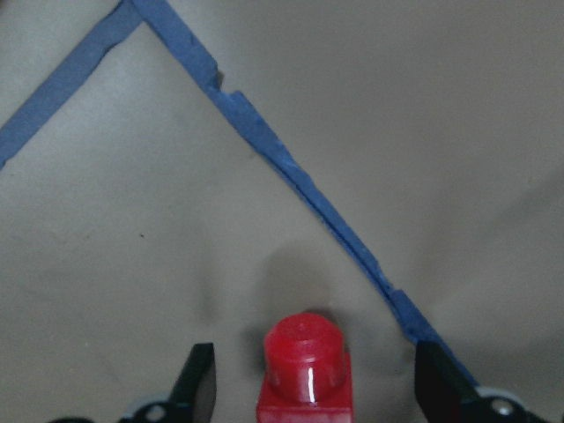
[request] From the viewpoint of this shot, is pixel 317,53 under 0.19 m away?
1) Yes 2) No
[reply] 1
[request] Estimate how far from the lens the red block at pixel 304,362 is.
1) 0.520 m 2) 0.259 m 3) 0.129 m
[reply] 3
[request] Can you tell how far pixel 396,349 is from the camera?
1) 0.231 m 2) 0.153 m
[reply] 2
